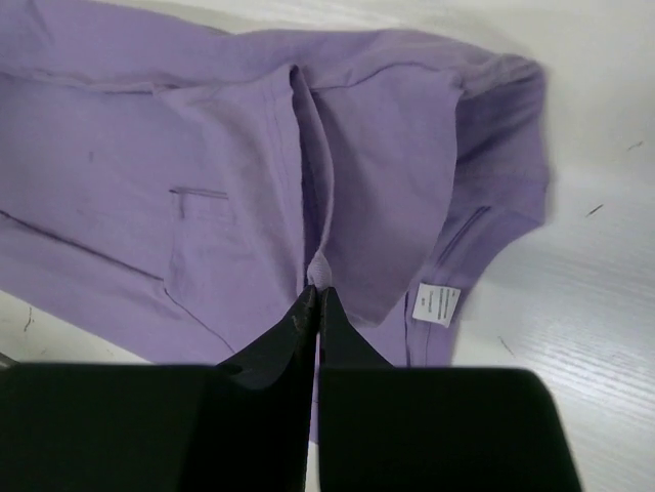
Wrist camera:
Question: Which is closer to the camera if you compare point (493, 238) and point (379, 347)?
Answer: point (493, 238)

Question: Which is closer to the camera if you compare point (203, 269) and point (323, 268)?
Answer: point (323, 268)

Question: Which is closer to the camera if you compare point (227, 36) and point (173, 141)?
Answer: point (227, 36)

